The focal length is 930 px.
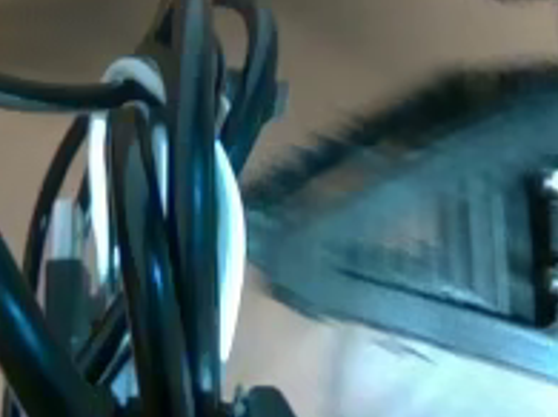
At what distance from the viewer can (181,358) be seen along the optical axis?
93 mm

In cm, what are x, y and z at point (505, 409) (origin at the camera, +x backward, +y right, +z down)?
(-54.1, 12.3, 11.0)

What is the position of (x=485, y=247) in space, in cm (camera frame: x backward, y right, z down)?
(-19.1, 4.0, 0.7)

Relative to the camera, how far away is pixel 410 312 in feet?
0.630

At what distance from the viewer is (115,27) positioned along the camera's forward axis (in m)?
0.356

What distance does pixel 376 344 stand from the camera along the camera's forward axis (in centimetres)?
45.7

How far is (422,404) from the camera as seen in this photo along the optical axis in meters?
0.478

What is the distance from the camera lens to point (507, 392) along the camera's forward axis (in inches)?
21.43

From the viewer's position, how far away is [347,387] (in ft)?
1.432

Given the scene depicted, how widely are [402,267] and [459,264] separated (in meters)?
0.011

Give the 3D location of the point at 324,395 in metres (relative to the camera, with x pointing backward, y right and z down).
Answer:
(-0.423, 0.019, 0.081)

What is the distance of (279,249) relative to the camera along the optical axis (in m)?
0.189

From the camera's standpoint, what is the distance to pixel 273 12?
1.425 ft
